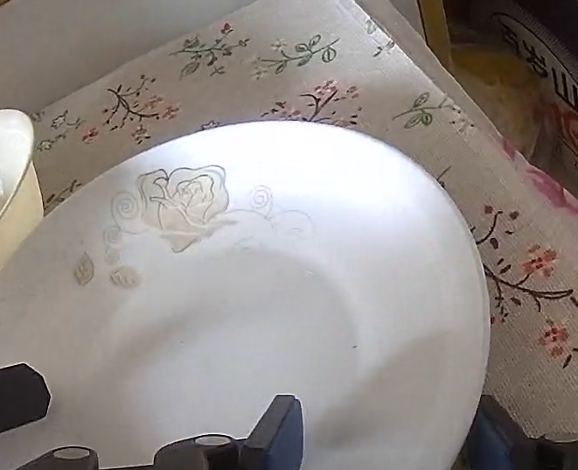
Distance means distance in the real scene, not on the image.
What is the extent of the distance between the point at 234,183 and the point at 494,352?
111mm

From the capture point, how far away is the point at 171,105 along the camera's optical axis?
0.306m

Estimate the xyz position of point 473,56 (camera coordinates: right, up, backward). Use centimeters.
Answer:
(16.0, 16.0, -54.5)

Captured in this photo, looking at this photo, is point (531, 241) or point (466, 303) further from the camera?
point (531, 241)

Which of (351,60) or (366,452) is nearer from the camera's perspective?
(366,452)

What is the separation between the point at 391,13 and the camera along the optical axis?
0.311 metres

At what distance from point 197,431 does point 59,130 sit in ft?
0.669

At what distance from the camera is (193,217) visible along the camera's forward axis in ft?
0.766

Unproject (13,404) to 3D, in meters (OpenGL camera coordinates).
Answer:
(-0.081, -0.047, -0.172)

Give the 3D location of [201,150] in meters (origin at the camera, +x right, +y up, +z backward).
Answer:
(-0.032, 0.030, -0.233)

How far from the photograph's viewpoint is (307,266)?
20.8 centimetres

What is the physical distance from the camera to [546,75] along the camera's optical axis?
537 mm

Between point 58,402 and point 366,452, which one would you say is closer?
point 366,452

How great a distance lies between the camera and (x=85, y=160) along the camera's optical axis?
0.978 ft

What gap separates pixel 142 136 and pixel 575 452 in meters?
0.252

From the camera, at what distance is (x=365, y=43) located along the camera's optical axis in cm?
27.6

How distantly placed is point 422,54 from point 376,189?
0.350 feet

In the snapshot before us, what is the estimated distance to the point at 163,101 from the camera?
1.022 ft

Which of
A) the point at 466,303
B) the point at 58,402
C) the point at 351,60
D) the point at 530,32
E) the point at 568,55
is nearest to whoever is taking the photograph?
the point at 466,303

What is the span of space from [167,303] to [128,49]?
0.205 m

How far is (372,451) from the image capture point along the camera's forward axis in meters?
0.156

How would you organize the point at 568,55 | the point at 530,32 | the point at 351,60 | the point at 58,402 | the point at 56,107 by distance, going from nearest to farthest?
the point at 58,402
the point at 351,60
the point at 56,107
the point at 568,55
the point at 530,32

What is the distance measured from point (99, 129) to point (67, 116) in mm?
35
